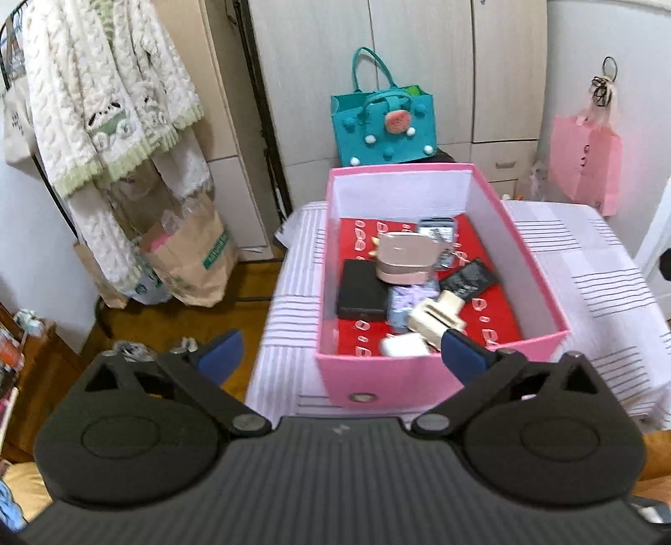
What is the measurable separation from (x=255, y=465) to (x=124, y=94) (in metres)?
0.91

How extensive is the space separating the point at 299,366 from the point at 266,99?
88.7 cm

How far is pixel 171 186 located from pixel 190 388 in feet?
3.79

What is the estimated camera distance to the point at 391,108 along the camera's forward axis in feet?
2.58

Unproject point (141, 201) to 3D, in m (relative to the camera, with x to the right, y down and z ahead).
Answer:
(-0.846, -0.253, 1.146)

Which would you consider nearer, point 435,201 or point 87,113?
point 435,201

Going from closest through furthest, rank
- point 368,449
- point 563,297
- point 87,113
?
point 368,449, point 563,297, point 87,113

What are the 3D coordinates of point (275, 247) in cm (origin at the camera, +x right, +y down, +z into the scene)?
(-28.5, -6.1, 141.6)

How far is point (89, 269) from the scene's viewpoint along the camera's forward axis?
1017 mm

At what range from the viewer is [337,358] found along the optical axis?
0.701 feet

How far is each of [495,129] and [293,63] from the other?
78.3 centimetres

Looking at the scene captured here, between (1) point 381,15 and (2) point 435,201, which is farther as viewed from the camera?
(1) point 381,15

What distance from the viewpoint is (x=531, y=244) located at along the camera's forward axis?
432 millimetres

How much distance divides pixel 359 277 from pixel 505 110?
1035mm

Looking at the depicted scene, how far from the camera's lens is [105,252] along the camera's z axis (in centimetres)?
68.3

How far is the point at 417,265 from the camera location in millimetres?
348

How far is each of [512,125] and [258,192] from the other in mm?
1076

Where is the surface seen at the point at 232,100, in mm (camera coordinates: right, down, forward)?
(-387, -587, 1001)

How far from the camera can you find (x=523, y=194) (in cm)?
116.7

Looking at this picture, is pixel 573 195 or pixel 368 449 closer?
pixel 368 449

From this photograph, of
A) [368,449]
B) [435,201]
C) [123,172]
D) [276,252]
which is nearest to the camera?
[368,449]

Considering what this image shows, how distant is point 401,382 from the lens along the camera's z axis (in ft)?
0.77

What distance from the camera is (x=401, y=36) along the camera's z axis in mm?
784
